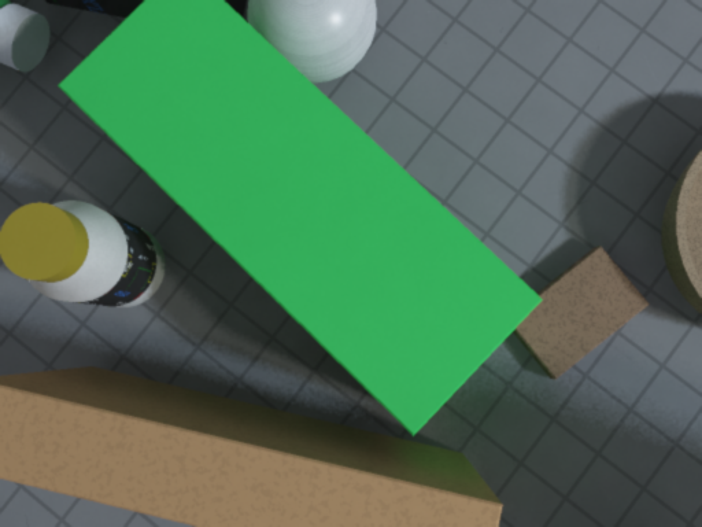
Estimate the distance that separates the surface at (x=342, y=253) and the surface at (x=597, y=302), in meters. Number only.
0.144
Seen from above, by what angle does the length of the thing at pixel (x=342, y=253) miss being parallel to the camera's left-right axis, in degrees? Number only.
44
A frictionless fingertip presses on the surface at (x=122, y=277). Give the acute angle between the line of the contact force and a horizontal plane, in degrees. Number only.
0
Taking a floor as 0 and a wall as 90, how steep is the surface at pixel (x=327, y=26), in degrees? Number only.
37
